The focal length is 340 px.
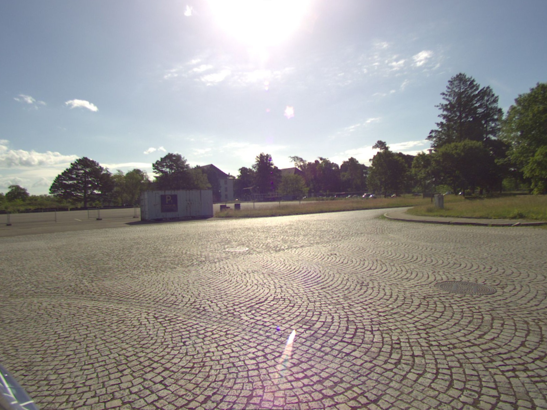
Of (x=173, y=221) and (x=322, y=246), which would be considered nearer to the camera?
(x=322, y=246)

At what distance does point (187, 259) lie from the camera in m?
9.08

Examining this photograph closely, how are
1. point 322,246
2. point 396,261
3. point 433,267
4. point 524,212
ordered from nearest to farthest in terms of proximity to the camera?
point 433,267
point 396,261
point 322,246
point 524,212

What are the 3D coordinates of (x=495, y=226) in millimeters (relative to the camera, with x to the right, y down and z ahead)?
(9203, 844, 14275)

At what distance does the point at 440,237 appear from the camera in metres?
11.4

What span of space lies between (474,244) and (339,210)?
27848mm

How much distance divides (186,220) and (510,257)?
26.4 meters

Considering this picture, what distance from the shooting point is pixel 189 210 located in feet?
101

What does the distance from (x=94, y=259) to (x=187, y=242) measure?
3.85m

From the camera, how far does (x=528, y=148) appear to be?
5003 cm

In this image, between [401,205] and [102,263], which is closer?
[102,263]

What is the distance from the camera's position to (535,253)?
8039 mm

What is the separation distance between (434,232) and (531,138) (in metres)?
48.6

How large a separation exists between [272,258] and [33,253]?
8.79 meters

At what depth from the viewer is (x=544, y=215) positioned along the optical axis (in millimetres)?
14842

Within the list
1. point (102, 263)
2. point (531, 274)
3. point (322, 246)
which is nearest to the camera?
point (531, 274)

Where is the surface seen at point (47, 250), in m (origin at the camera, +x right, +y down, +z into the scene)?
(-8.42, 1.65, 12.58)

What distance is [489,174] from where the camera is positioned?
6401cm

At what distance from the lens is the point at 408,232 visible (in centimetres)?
1414

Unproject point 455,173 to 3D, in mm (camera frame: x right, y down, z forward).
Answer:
(34708, -5895, 65589)

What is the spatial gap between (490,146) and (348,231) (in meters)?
81.1

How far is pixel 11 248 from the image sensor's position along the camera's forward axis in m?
13.8

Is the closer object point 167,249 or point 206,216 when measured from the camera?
point 167,249
